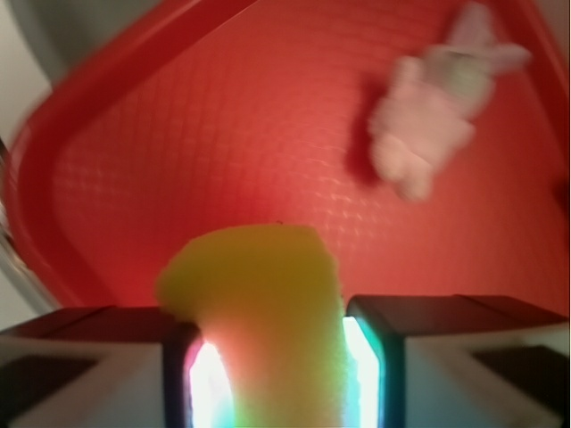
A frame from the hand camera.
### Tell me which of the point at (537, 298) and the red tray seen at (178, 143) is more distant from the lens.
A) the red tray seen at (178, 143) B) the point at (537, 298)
B

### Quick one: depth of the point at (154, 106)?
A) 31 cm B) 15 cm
B

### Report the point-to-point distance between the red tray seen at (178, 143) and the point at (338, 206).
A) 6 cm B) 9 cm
B

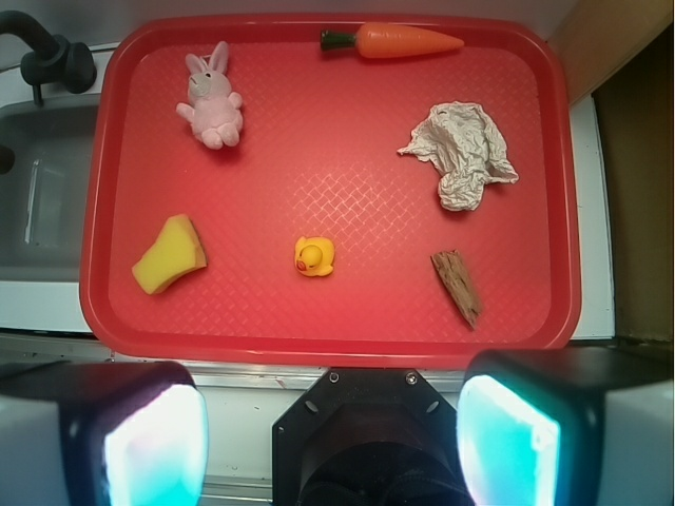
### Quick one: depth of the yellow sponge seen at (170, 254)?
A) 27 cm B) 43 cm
A

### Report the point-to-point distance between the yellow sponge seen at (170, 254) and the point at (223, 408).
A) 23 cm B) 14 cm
B

